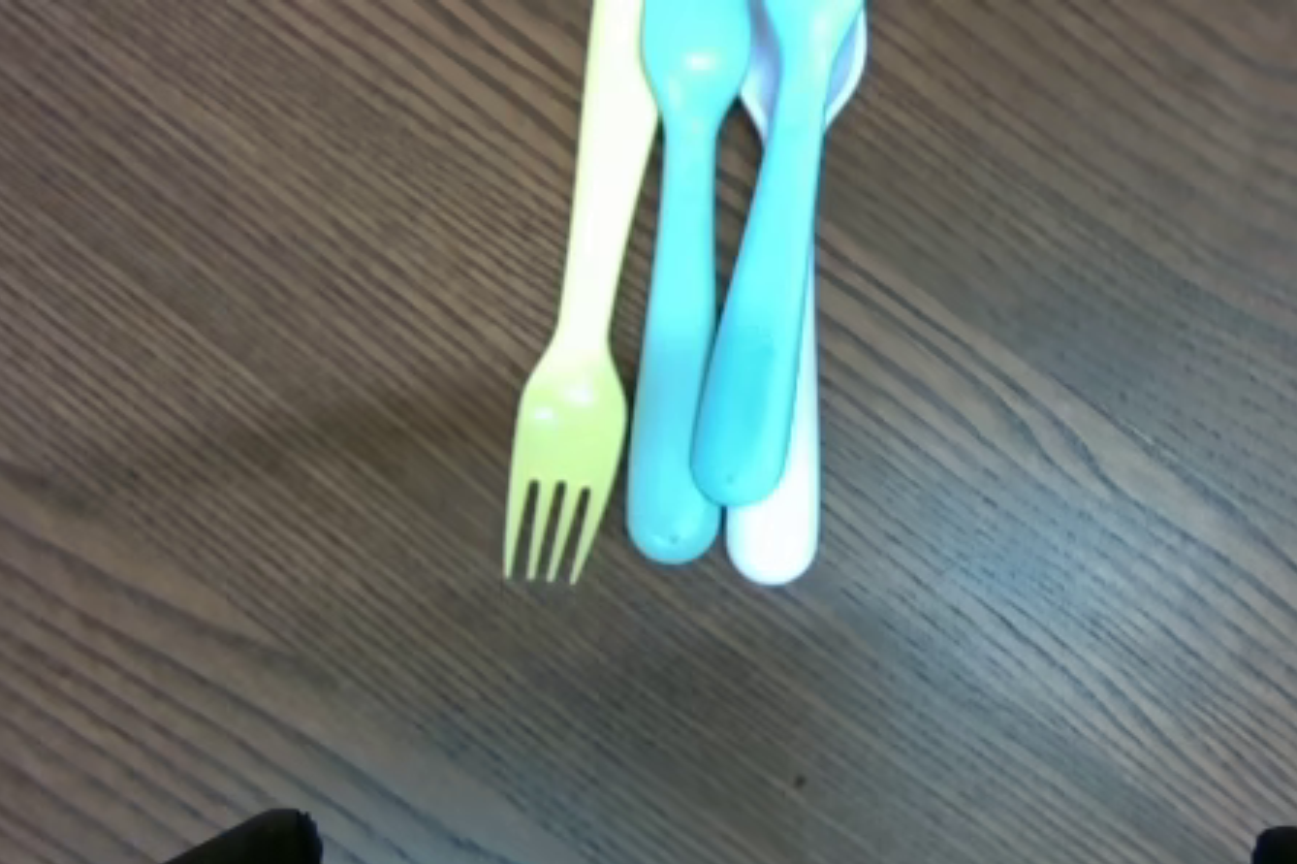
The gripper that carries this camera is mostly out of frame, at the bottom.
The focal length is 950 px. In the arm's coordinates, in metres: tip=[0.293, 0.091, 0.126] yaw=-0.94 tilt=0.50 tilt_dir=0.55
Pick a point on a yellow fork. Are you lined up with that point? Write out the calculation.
Yellow fork: at (568, 426)
Where the gripper would land: (759, 690)
Gap right in the image: about -0.046 m
Gap up in the image: about 0.063 m
Image right, in the arm's axes = (cos(yaw), sin(yaw)) = (cos(-0.94), sin(-0.94)) = (0.590, -0.808)
Image up, in the arm's axes = (-sin(yaw), cos(yaw)) = (0.808, 0.590)
Move = gap right * image right + gap up * image up = -0.046 * (0.590, -0.808) + 0.063 * (0.808, 0.590) = (0.024, 0.074) m
New position = tip + move = (0.293, 0.091) + (0.024, 0.074) = (0.317, 0.165) m
Distance to move = sqrt(0.024^2 + 0.074^2) = 0.078 m
Lined up (within 0.02 m)? 0.078 >= 0.02, so no
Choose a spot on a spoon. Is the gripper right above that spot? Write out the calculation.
Spoon: at (769, 525)
Where the gripper would land: (759, 690)
Gap right in the image: about 0.002 m
Gap up in the image: about 0.040 m
Image right, in the arm's axes = (cos(yaw), sin(yaw)) = (cos(-0.94), sin(-0.94)) = (0.590, -0.808)
Image up, in the arm's axes = (-sin(yaw), cos(yaw)) = (0.808, 0.590)
Move = gap right * image right + gap up * image up = 0.002 * (0.590, -0.808) + 0.040 * (0.808, 0.590) = (0.034, 0.022) m
New position = tip + move = (0.293, 0.091) + (0.034, 0.022) = (0.327, 0.113) m
Distance to move = sqrt(0.034^2 + 0.022^2) = 0.040 m
Lined up (within 0.02 m)? 0.040 >= 0.02, so no
